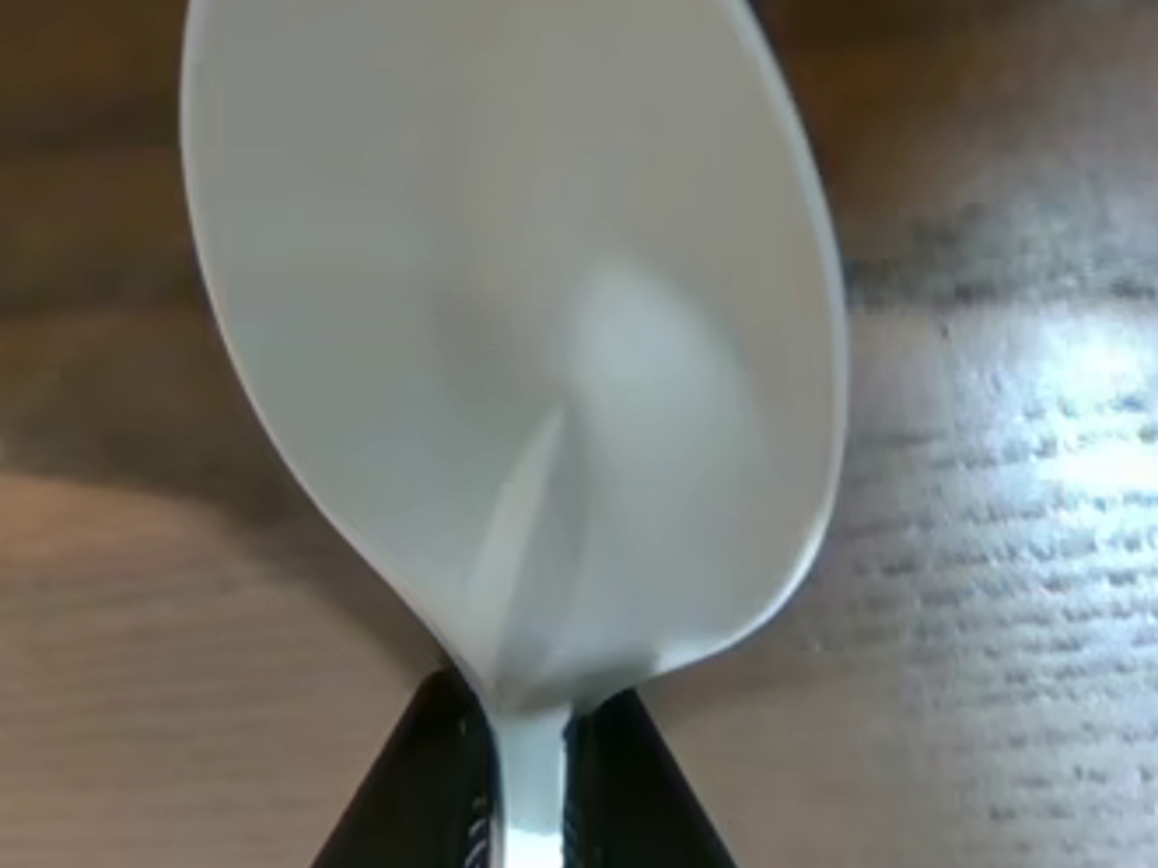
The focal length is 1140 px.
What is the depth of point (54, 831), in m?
0.12
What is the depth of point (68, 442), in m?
0.09
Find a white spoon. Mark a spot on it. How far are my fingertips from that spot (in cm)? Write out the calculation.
Where the fingertips would meet: at (502, 732), depth ≈ 9.5 cm
White spoon: at (512, 208), depth ≈ 6.7 cm
Forward = object depth - fingertip depth = 6.7 - 9.5 = -2.8 cm
Right of the fingertips ≈ 0.1 cm
Down from the fingertips ≈ -4.1 cm
Distance = √(forward² + right² + down²) = √((-2.8)² + 0.1² + (-4.1)²) = 5.0 cm
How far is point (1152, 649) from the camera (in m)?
0.08
